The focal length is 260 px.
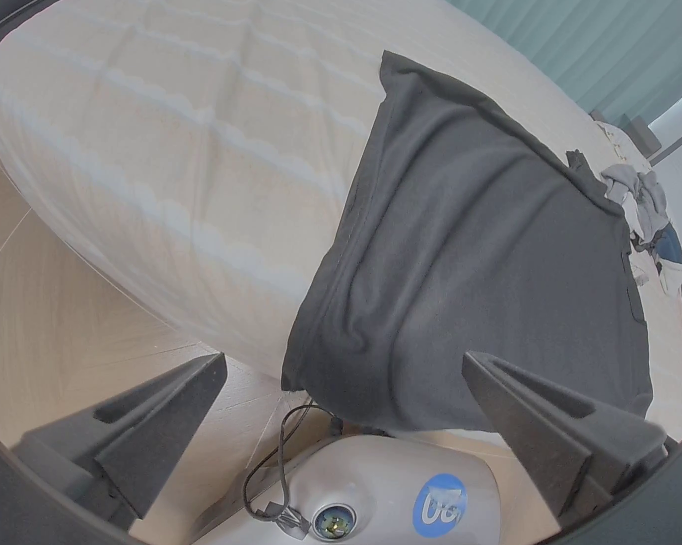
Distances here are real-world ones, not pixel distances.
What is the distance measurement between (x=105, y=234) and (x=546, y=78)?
4.846 ft

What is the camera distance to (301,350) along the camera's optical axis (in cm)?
15.2

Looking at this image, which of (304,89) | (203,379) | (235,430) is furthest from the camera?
(235,430)

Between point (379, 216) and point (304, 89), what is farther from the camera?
point (304, 89)

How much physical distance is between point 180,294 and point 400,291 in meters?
0.15

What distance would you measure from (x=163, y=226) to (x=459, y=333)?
0.20 metres

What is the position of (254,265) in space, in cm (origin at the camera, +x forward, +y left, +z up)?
(14.7, 5.0, 0.4)

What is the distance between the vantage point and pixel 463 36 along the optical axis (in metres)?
0.47

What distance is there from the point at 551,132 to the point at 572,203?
9.10 inches

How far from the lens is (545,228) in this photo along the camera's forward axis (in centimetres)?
24.6

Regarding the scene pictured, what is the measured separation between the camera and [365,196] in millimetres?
176

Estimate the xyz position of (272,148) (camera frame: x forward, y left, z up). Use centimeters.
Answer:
(16.9, 5.1, 8.9)

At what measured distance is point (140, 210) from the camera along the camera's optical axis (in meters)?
0.13

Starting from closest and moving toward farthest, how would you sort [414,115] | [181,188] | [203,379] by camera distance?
1. [203,379]
2. [181,188]
3. [414,115]

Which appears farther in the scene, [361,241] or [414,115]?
[414,115]

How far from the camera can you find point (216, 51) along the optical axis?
17.6cm

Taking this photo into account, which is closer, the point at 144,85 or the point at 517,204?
the point at 144,85

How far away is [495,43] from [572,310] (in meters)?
0.99

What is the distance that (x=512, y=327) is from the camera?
184mm

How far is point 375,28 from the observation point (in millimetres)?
298

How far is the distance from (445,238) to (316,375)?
0.13 m

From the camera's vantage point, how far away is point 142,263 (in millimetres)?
157

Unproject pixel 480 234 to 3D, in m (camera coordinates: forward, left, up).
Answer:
(0.199, -0.117, 0.029)
